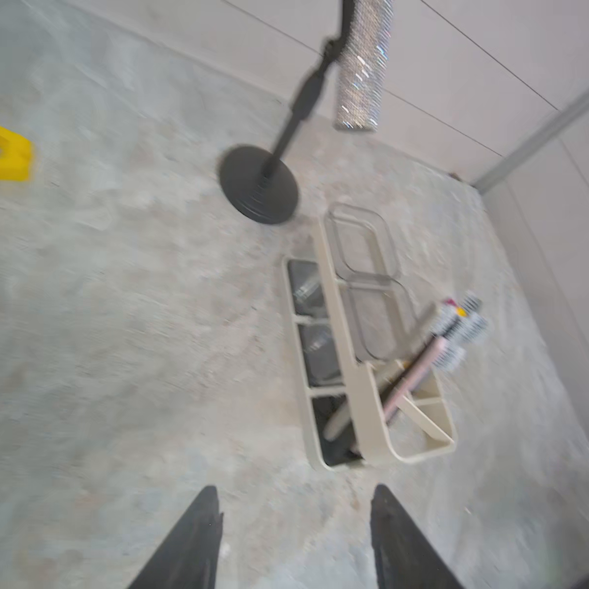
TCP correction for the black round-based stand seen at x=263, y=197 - Left 4 centimetres / up 2 centimetres.
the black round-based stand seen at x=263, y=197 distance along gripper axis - 36 centimetres.
